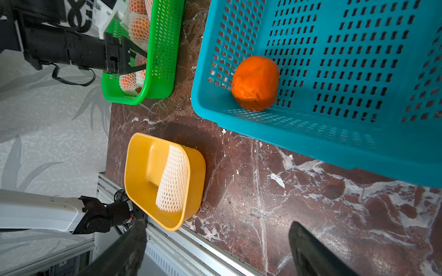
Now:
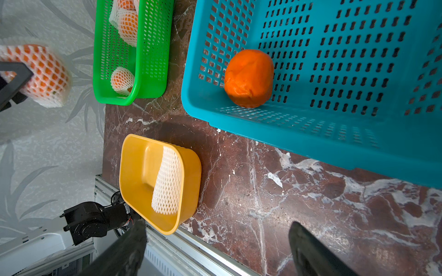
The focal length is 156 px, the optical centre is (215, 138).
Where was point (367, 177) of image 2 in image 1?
[365, 180]
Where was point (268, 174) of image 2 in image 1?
[271, 175]
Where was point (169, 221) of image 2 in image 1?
[173, 218]
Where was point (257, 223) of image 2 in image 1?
[259, 222]
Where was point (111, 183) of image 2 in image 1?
[115, 181]
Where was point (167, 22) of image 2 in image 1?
[177, 26]
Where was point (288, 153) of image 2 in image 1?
[291, 155]
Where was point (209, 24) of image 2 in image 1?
[219, 31]
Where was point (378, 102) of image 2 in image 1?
[377, 110]
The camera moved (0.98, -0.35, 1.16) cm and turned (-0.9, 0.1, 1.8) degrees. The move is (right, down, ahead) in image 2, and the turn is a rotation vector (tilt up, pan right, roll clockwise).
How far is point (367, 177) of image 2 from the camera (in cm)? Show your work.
Same point in image 1: (365, 180)
Lens distortion: small
With the camera's turn undone = (365, 180) rotated by (0.9, -0.1, -1.8) degrees = (365, 173)
Shift in y = 173 - 177 = -4 px, too small to triangulate
Estimated depth: about 18.3 cm
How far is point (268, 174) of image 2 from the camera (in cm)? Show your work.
Same point in image 1: (271, 175)
Lens distortion: small
With the camera's turn undone = (271, 175) rotated by (0.9, -0.1, -1.8) degrees = (272, 171)
Shift in x = 272 - 268 = 4 px, too small to triangulate
Estimated depth: about 25.0 cm
